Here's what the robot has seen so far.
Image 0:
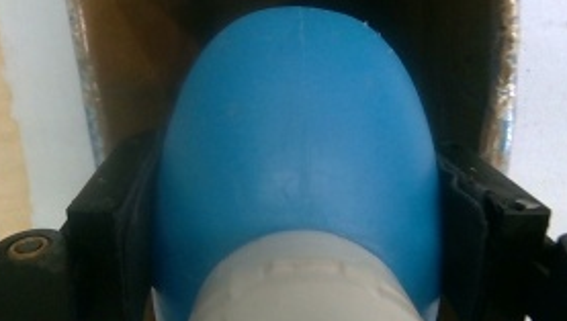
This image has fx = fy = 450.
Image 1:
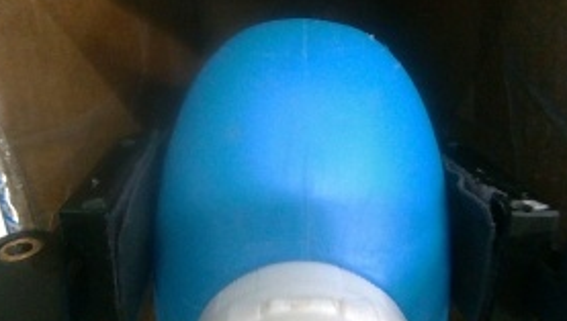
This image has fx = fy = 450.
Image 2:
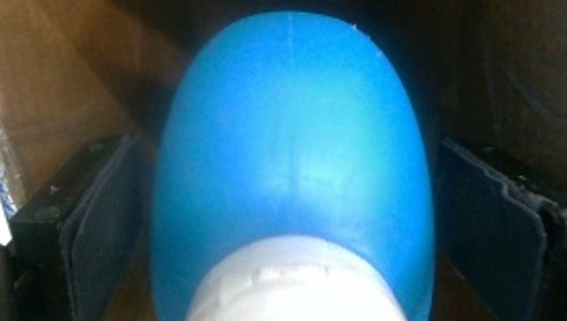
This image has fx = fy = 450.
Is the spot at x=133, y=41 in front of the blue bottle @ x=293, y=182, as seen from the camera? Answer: No.
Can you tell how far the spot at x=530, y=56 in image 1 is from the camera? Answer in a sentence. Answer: The z-distance from the camera to the spot at x=530, y=56 in image 1 is 0.092m.
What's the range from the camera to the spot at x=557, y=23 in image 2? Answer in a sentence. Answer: In camera coordinates, the spot at x=557, y=23 in image 2 has a depth of 0.080m.
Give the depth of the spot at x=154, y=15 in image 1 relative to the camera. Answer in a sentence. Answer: The camera is separated from the spot at x=154, y=15 in image 1 by 0.139m.
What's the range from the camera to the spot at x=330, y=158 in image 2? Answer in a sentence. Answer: The distance from the camera to the spot at x=330, y=158 in image 2 is 0.066m.
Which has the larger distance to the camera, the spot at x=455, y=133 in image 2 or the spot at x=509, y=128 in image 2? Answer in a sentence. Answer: Between the spot at x=455, y=133 in image 2 and the spot at x=509, y=128 in image 2, the greater distance from the camera belongs to the spot at x=455, y=133 in image 2.
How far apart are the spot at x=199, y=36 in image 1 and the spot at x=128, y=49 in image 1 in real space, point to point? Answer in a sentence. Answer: Between the spot at x=199, y=36 in image 1 and the spot at x=128, y=49 in image 1, the distance is 0.088m.
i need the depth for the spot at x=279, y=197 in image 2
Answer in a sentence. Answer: Along the camera's viewing axis, the spot at x=279, y=197 in image 2 is 0.064m out.
